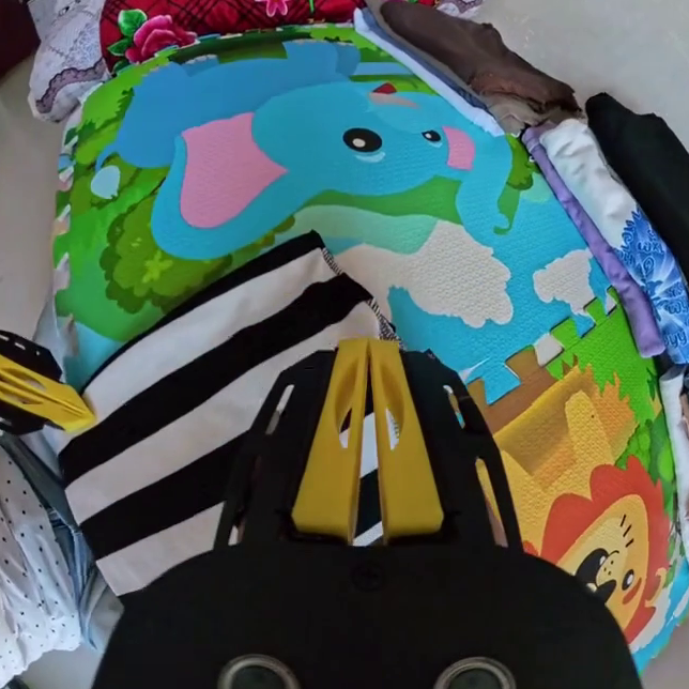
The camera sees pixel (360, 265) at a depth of 364 millimetres.
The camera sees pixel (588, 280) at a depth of 418 millimetres.
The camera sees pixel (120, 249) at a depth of 339 millimetres.
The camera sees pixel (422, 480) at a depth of 66 millimetres.
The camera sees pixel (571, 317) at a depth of 390 millimetres.
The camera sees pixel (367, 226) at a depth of 382 millimetres.
